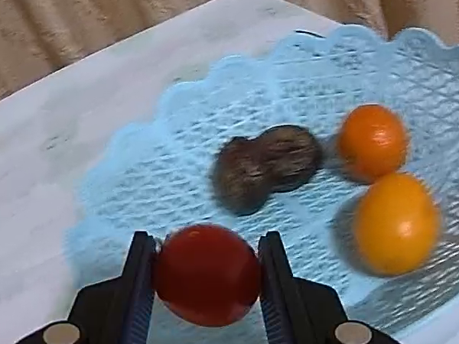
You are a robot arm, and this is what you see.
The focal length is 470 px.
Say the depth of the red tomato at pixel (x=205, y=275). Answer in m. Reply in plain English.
The range from the camera to the red tomato at pixel (x=205, y=275) is 0.108 m.
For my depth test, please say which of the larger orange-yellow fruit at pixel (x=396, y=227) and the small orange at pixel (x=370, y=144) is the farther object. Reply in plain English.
Of the larger orange-yellow fruit at pixel (x=396, y=227) and the small orange at pixel (x=370, y=144), the one farther from the camera is the small orange.
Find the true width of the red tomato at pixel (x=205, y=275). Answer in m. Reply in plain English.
Width-wise, the red tomato at pixel (x=205, y=275) comes in at 0.027 m.
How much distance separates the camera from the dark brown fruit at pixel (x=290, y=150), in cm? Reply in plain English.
From where the picture was taken, the dark brown fruit at pixel (x=290, y=150) is about 24.3 cm away.
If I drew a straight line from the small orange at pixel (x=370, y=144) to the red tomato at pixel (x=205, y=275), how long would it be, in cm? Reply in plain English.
A string stretched from the small orange at pixel (x=370, y=144) to the red tomato at pixel (x=205, y=275) would measure 14.0 cm.
